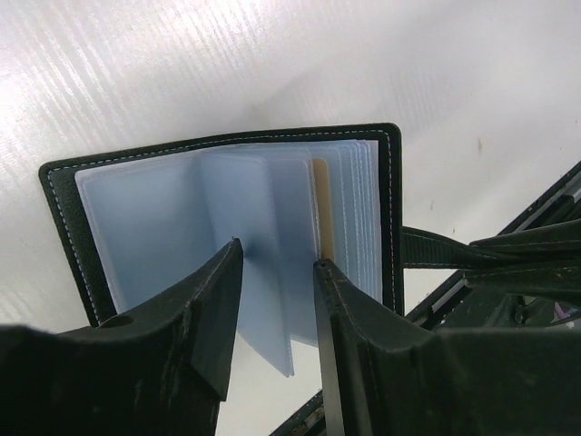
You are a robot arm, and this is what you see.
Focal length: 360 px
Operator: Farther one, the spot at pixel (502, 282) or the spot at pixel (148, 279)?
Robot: In terms of distance to the camera, between the spot at pixel (502, 282) and the spot at pixel (148, 279) the larger belongs to the spot at pixel (148, 279).
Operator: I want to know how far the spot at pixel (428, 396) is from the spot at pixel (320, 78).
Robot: As the crow flies, the spot at pixel (428, 396) to the spot at pixel (320, 78) is 17.8 cm.
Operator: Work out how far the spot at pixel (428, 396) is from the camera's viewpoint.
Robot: The spot at pixel (428, 396) is at a depth of 3.3 cm.
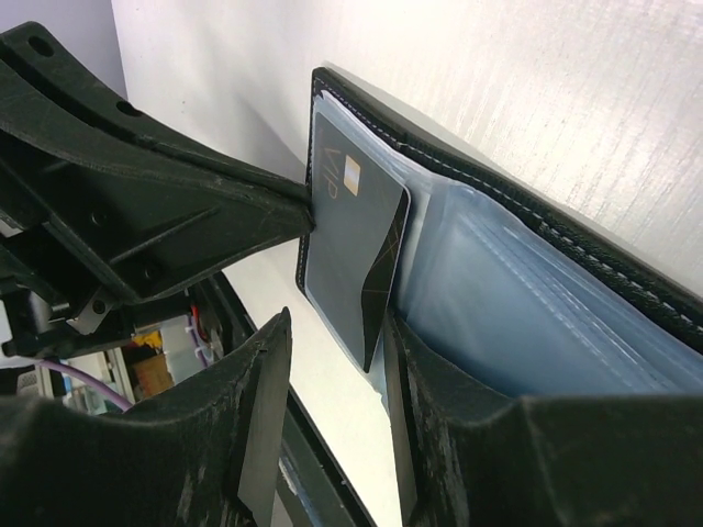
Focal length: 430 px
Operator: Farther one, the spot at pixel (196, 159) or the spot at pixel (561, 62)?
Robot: In terms of distance to the camera, between the spot at pixel (196, 159) and the spot at pixel (561, 62) the larger belongs to the spot at pixel (196, 159).
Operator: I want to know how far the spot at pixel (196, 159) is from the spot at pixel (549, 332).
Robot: As the crow flies, the spot at pixel (196, 159) to the spot at pixel (549, 332) is 13.4 cm.
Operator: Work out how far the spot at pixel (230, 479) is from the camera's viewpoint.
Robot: The spot at pixel (230, 479) is at a depth of 7.5 cm.
